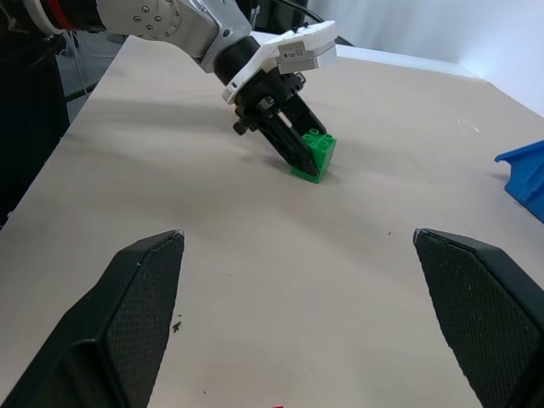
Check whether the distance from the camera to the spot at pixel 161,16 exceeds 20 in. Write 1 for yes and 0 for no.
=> 0
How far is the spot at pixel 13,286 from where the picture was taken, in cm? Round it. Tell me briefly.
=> The distance from the camera to the spot at pixel 13,286 is 20 cm.
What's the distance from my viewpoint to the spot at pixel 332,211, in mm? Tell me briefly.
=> In this image, the depth of the spot at pixel 332,211 is roughly 301 mm.
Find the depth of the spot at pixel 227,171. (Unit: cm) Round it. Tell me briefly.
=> The z-distance from the camera to the spot at pixel 227,171 is 32 cm.
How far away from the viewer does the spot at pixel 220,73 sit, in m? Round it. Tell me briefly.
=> From the viewpoint of this photo, the spot at pixel 220,73 is 0.32 m away.
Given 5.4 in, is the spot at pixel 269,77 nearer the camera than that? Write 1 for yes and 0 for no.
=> 0
